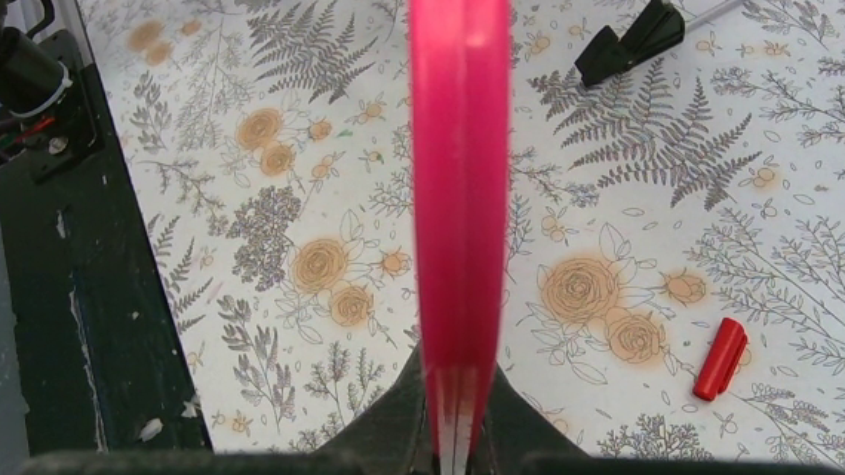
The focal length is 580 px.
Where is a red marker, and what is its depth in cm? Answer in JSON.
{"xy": [730, 343], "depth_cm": 28.7}
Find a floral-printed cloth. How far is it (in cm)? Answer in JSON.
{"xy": [746, 177], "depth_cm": 33.0}
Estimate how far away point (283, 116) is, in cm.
45.6
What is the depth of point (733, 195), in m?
0.328
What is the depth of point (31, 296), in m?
0.449
